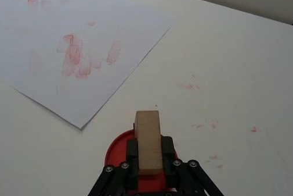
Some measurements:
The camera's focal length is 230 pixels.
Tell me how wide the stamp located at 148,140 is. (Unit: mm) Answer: Maybe 17 millimeters.
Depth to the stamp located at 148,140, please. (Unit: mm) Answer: I'd say 165 millimeters.
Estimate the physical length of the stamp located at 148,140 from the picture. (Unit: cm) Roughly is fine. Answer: 5 centimeters.
